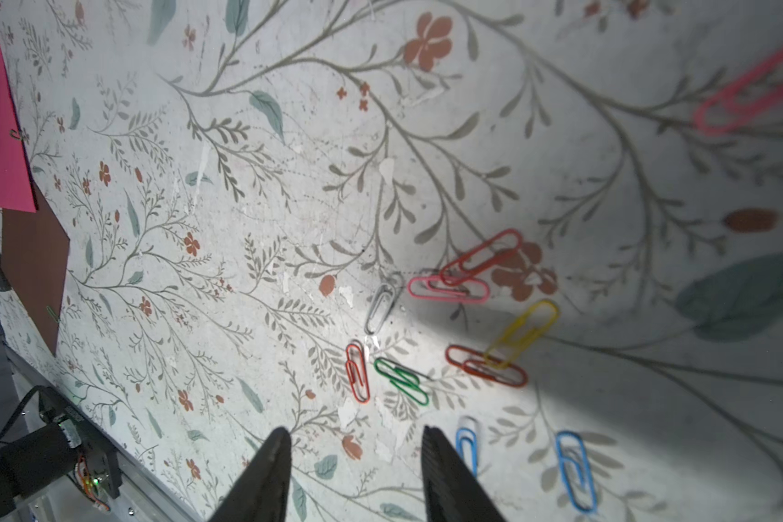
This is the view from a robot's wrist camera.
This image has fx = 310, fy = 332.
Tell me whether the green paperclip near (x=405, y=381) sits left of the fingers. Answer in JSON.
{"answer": false}
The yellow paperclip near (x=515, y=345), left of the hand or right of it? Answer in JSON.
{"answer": "right"}
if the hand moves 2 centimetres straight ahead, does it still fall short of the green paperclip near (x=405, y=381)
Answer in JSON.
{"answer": true}
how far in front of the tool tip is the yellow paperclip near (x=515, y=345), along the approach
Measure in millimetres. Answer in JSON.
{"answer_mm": 21}
